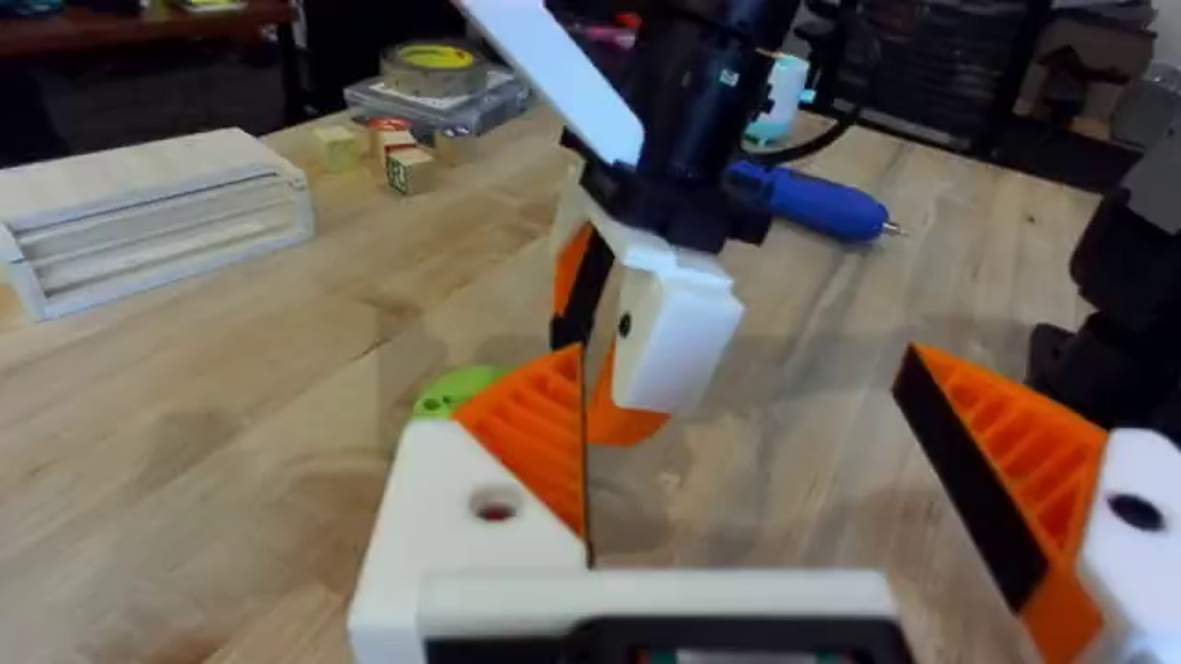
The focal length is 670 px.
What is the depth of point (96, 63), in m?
2.93
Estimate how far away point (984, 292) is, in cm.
57.8
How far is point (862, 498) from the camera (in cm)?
37.6
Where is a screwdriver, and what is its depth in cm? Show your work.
Location: (825, 205)
Edge pixels: (807, 227), (822, 180)
Span in the image = sqrt((822 - 807)**2 + (227 - 180)**2) = 49 px
True span ~ 4.4 cm
Distance from the camera = focal length * true span / span in the image = 670 * 4.4 / 49 = 60.2 cm
